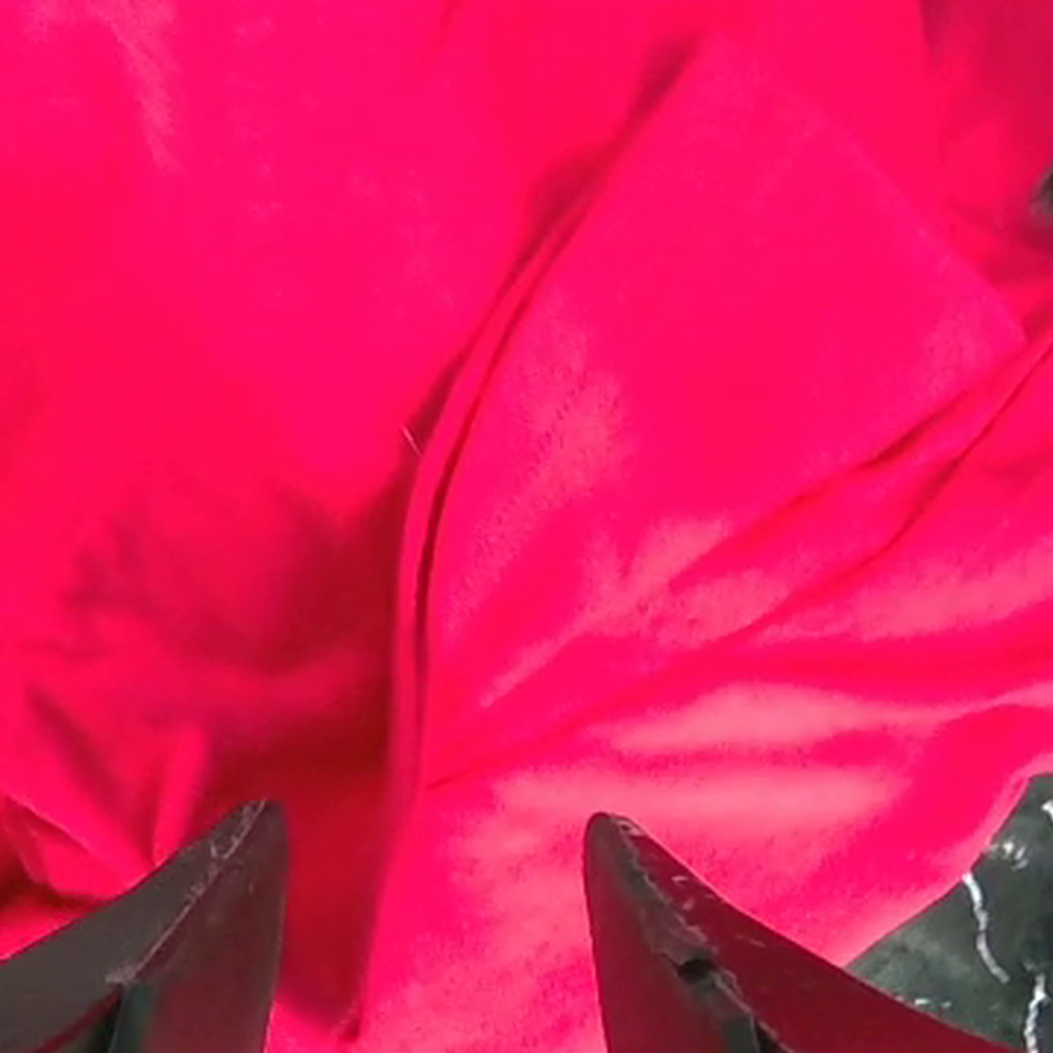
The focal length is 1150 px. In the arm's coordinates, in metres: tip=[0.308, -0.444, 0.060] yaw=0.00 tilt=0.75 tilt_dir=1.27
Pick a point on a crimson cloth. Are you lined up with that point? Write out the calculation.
Crimson cloth: pixel (456, 417)
Where the gripper would land if lowered straight down: (423, 830)
Gap right in the image: about 0.008 m
Gap up in the image: about 0.056 m
Image right, in the arm's axes = (cos(yaw), sin(yaw)) = (cos(0.00), sin(0.00)) = (1.000, 0.000)
Image up, in the arm's axes = (-sin(yaw), cos(yaw)) = (0.000, 1.000)
Move = gap right * image right + gap up * image up = 0.008 * (1.000, 0.000) + 0.056 * (0.000, 1.000) = (0.008, 0.056) m
Goal = tip + move = (0.308, -0.444) + (0.008, 0.056) = (0.316, -0.388) m
Distance to move = sqrt(0.008^2 + 0.056^2) = 0.057 m
Lined up (within 0.02 m)? 0.057 >= 0.02, so no
